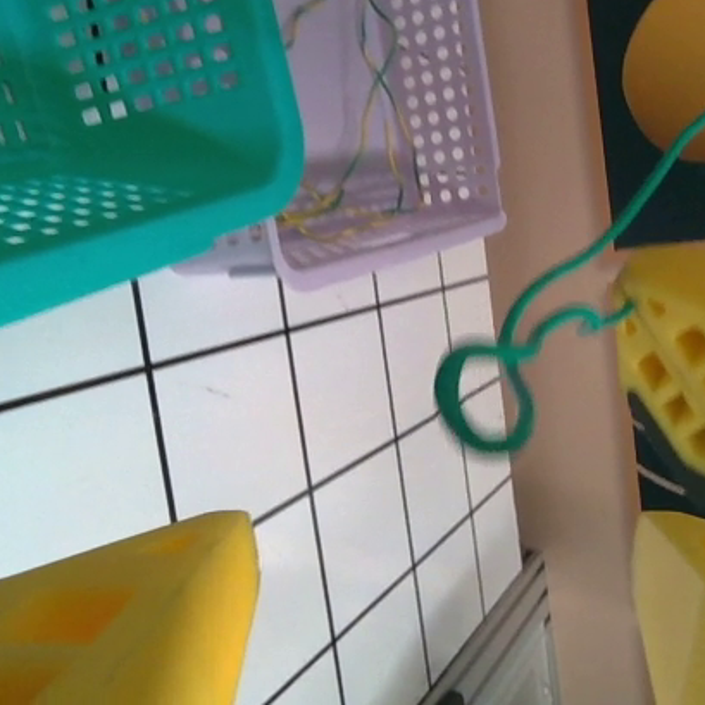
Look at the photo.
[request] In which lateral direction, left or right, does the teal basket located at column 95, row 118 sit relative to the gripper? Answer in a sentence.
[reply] To center on the teal basket, the arm must translate left.
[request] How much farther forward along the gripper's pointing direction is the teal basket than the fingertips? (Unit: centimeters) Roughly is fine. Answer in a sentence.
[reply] In the pointing direction, the distance still to close between the jaws and the teal basket is 22 centimeters.
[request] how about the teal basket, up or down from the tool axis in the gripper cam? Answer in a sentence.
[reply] To point straight at the teal basket, the robot's hand shifts in its camera picture up.
